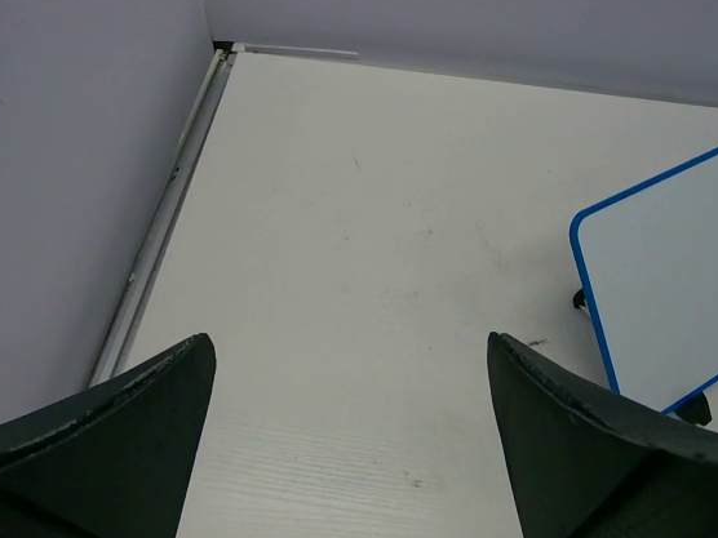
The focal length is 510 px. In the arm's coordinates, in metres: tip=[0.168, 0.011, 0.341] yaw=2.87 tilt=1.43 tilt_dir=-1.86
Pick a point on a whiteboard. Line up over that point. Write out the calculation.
Whiteboard: pixel (679, 261)
Going straight down, the gripper lands at: (340, 508)
Offset right in the picture ≈ 0.299 m
Offset up in the picture ≈ 0.197 m
Picture right, in the arm's axes = (cos(yaw), sin(yaw)) = (cos(2.87), sin(2.87)) = (-0.963, 0.268)
Picture up, in the arm's axes = (-sin(yaw), cos(yaw)) = (-0.268, -0.963)
Move = offset right × picture right + offset up × picture up = 0.299 × (-0.963, 0.268) + 0.197 × (-0.268, -0.963) = (-0.341, -0.110) m
New position = tip + move = (0.168, 0.011) + (-0.341, -0.110) = (-0.173, -0.099) m
Distance to move = √((-0.341)² + (-0.110)²) = 0.358 m
Lined up before moving (within 0.02 m)? 0.358 ≥ 0.02, so no
